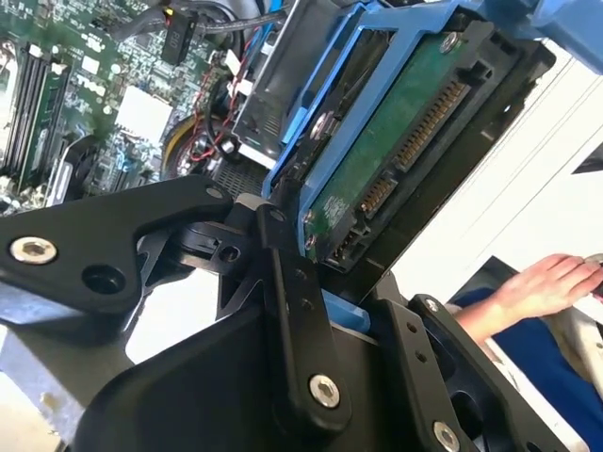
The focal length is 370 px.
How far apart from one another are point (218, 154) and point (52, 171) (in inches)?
8.35

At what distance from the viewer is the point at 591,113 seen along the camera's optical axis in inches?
16.92

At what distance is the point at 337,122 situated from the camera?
5.61 inches

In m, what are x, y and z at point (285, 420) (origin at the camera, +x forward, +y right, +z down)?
(0.063, -0.003, 0.033)

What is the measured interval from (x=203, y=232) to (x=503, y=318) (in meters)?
0.81

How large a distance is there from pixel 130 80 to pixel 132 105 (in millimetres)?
25

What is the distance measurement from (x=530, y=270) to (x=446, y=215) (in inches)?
13.17

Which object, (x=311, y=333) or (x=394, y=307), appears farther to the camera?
(x=394, y=307)

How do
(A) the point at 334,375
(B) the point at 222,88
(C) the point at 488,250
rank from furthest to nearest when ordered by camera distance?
(C) the point at 488,250
(B) the point at 222,88
(A) the point at 334,375

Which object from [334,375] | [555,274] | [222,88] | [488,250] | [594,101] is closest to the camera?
[334,375]

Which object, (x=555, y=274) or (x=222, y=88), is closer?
(x=222, y=88)

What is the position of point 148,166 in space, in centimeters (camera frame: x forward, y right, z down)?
(41.5, -16.9, -6.5)

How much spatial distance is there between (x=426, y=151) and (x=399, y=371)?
54mm

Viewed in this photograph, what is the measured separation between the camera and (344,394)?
68mm

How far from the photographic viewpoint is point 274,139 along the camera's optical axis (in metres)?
0.28

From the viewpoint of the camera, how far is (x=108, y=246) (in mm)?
74

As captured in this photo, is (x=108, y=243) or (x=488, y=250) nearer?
(x=108, y=243)

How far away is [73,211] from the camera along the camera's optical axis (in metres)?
0.08

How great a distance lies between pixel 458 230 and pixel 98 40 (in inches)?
18.94

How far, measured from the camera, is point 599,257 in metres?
0.65

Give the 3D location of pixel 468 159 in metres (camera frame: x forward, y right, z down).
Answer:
(0.092, 0.042, -0.016)

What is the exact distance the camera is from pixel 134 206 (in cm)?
8.8

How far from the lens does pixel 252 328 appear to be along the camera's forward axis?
8.0 cm
